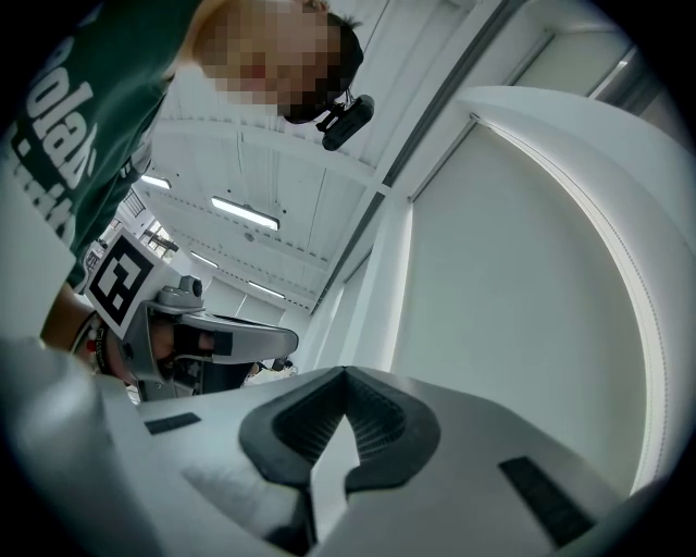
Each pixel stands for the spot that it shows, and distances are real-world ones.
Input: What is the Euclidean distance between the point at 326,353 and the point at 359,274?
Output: 3.3 ft.
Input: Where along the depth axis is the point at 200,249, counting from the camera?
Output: 12.4 ft.
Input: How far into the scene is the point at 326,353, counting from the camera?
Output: 6.0 ft.
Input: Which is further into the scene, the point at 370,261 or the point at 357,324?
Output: The point at 370,261.
